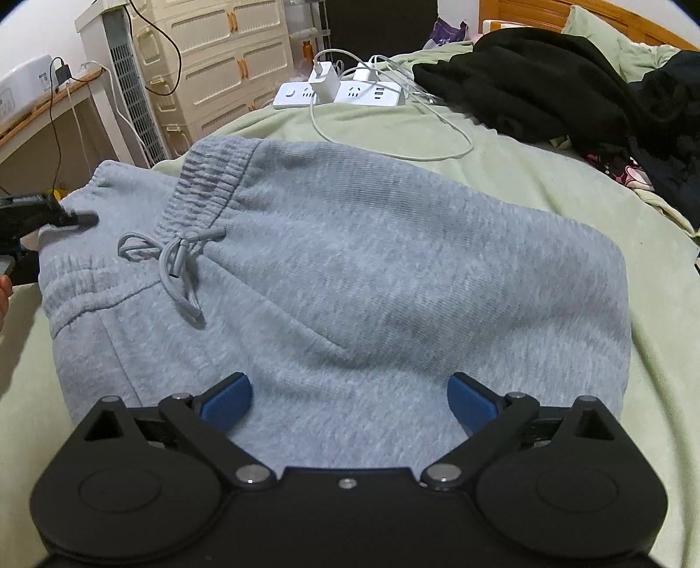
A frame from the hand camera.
The depth of the point at (374, 208) is 181 millimeters.
The estimated depth of the point at (325, 137) from the camera is 382 millimeters.
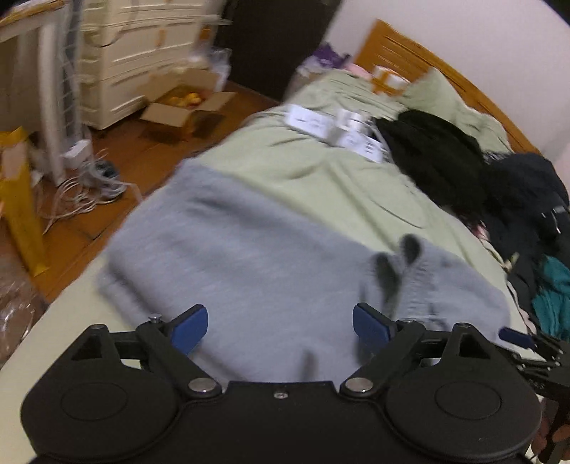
The depth of the point at (116, 319) is 190 millimeters.
The estimated depth of the point at (410, 79) from the camera is 1269 millimeters.
